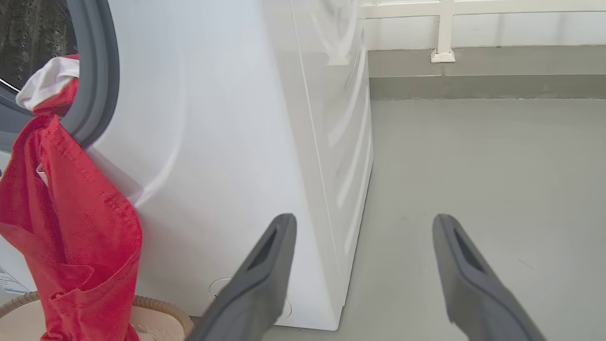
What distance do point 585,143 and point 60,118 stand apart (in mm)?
939

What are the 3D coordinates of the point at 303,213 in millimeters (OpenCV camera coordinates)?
(1, 39, 321)

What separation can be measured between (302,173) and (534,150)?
2.199ft

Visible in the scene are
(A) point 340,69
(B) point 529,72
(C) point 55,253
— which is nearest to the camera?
(C) point 55,253

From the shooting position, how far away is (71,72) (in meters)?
0.36

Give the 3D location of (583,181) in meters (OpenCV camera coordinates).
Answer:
(0.557, 0.019, 0.609)

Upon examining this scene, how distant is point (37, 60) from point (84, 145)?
0.34m

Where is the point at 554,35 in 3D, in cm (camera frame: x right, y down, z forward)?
(79.0, -43.2, 100.4)

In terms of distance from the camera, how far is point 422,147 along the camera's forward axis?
79.9 centimetres

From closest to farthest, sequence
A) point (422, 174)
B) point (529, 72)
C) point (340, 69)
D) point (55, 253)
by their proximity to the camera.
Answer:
point (55, 253) → point (340, 69) → point (422, 174) → point (529, 72)

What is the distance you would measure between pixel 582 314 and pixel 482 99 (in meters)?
0.69

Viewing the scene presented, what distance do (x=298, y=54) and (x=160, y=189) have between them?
18.5cm

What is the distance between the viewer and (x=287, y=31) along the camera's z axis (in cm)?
26.3

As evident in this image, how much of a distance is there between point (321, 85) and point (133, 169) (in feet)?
0.67

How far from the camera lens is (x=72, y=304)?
32.6 centimetres

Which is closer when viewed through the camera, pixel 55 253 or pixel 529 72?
pixel 55 253

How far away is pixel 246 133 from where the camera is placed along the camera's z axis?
0.28m

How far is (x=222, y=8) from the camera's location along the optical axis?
23.2 centimetres

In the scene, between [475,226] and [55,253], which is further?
[475,226]

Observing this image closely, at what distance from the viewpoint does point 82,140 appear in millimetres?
363

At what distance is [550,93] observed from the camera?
87.4 cm

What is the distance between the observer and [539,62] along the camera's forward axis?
36.49 inches

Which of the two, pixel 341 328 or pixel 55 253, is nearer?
pixel 55 253
